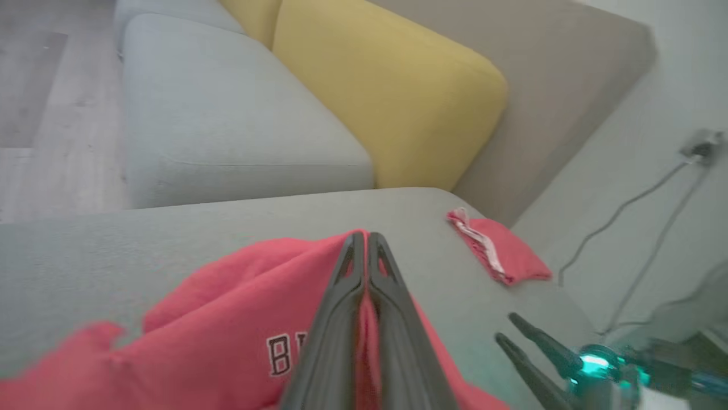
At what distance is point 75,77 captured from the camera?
118.8cm

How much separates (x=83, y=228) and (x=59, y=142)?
36.63 inches

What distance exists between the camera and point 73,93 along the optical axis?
1095 mm

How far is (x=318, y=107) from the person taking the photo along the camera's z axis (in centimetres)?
91.5

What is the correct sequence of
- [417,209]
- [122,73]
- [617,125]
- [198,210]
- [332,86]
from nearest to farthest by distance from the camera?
[198,210] → [417,209] → [617,125] → [332,86] → [122,73]

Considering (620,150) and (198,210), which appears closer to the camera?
(198,210)

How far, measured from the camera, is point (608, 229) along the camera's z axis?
777 mm

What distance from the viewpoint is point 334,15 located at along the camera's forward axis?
1.01 metres

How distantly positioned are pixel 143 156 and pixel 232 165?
0.535ft

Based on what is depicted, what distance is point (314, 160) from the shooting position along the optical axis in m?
0.69

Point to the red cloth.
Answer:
[227, 319]

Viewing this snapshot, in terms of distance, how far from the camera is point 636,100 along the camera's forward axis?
697mm

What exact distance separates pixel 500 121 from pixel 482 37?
275 mm

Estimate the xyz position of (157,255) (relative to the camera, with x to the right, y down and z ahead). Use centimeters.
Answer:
(-23.7, 4.4, 31.3)

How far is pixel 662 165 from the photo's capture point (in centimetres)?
67.4

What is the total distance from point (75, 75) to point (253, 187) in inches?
54.13

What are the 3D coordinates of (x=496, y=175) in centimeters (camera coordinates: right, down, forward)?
(44.2, -13.9, 92.1)

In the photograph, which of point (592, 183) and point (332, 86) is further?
point (332, 86)
